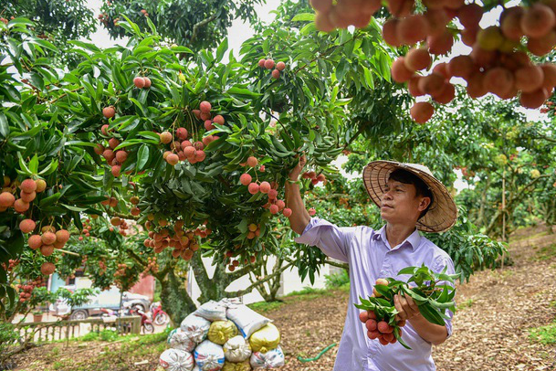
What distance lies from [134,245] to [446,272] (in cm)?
568

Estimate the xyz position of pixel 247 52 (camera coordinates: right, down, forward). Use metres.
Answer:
(-0.16, -0.69, 1.99)

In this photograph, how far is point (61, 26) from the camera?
5.43 metres

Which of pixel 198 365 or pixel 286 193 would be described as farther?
pixel 198 365

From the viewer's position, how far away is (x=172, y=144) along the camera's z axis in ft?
5.18

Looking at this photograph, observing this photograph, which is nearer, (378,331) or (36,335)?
(378,331)

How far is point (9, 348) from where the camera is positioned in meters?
6.57

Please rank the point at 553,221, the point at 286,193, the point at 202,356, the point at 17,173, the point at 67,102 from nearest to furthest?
the point at 17,173
the point at 67,102
the point at 286,193
the point at 202,356
the point at 553,221

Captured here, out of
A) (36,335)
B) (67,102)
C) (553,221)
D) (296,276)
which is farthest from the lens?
(296,276)

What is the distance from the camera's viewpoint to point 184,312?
6.55m

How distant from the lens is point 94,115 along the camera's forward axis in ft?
5.19

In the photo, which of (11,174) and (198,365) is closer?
(11,174)

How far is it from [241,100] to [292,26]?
3.75m

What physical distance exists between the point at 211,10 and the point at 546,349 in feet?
18.2

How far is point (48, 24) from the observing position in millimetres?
5273

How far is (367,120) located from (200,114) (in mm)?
2115

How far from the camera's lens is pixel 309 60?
1778 mm

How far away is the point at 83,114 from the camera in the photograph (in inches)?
61.5

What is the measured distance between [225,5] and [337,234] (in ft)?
13.5

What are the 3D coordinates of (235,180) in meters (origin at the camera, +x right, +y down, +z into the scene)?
(-0.21, -0.03, 1.93)

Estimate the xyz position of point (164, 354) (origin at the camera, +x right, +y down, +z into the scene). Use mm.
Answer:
(-1257, 1871, 4301)

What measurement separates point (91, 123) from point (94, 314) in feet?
51.8

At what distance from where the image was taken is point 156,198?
1860mm
